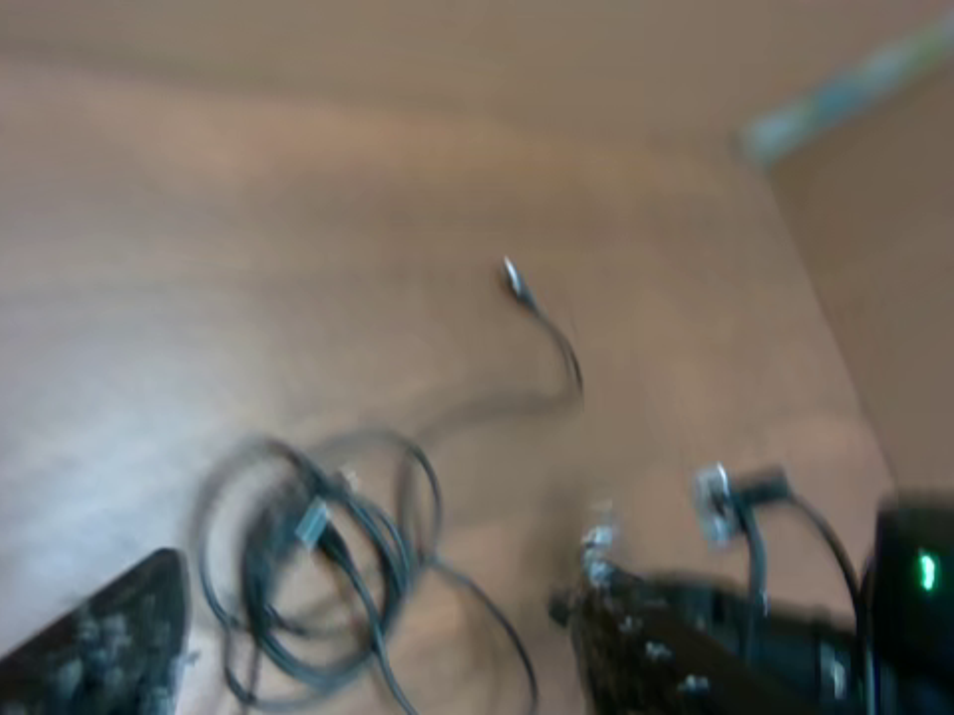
With respect to the gripper, is the green light at 927,578 located on the left or on the right? Answer in a sentence.
Answer:
The answer is right.
